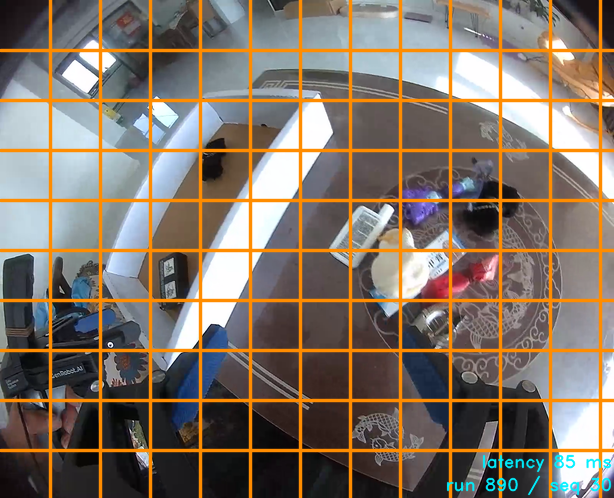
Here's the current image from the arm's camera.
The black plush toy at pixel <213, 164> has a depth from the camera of 426 mm.
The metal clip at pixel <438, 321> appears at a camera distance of 243 mm.
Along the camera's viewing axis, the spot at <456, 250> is 272 mm out.
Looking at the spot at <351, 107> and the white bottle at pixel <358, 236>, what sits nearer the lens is the white bottle at pixel <358, 236>.
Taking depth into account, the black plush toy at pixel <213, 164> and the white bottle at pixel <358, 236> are 331 mm apart.
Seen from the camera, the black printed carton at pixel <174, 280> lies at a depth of 386 mm.
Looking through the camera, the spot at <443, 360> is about 79 mm away.
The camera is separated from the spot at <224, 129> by 488 mm.
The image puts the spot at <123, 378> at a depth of 532 mm.
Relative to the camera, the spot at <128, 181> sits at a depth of 1532 mm.
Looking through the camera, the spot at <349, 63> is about 489 mm away.
